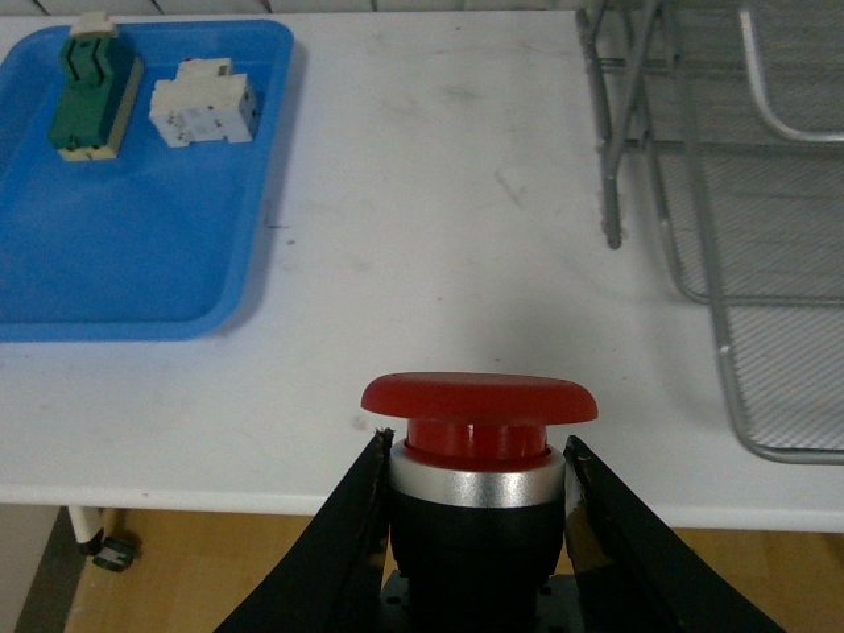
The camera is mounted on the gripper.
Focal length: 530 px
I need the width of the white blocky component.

8.6 centimeters

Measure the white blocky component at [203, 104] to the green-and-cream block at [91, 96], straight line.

11.5 centimeters

